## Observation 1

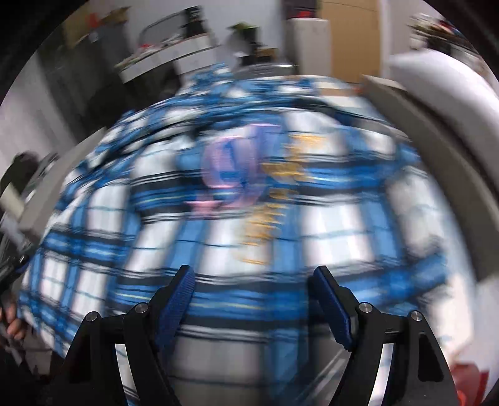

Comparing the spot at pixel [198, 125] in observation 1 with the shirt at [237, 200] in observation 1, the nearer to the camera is the shirt at [237, 200] in observation 1.
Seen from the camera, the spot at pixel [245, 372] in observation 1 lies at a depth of 8.4cm.
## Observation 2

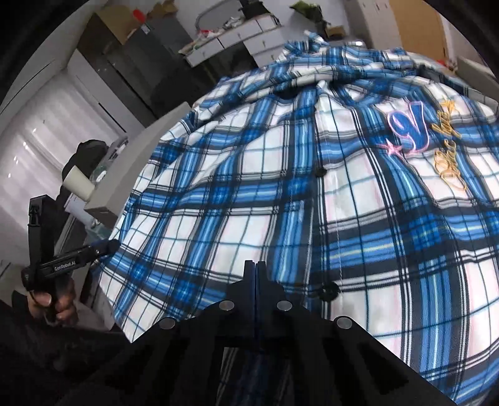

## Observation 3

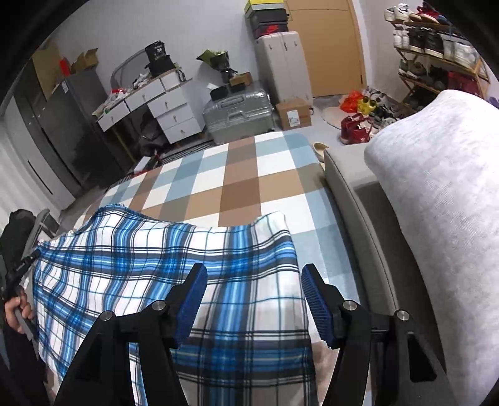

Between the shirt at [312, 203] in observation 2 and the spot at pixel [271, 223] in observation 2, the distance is 3.1cm.
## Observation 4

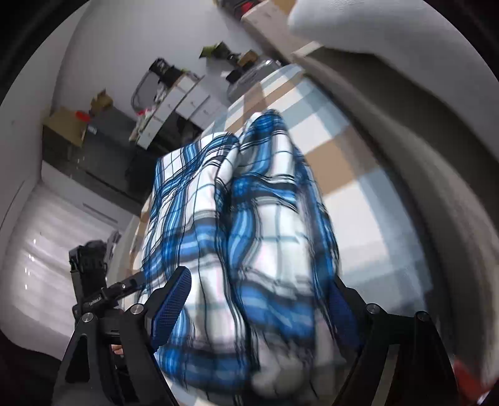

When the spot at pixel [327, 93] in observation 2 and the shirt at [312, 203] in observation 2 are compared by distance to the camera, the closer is the shirt at [312, 203] in observation 2.
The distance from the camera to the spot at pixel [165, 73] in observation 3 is 104.1cm.
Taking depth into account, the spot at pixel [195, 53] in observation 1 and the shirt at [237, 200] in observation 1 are 169.1cm apart.
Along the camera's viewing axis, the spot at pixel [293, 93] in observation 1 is 26.6cm out.
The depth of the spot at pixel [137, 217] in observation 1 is 15.8cm.
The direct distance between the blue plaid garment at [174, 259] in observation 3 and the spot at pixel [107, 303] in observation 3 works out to 11.2cm.
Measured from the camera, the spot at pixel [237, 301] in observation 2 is 8.1cm away.
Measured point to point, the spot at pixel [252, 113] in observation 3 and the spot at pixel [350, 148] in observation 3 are 110.3cm apart.
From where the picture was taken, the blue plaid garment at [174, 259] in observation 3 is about 20.2cm away.
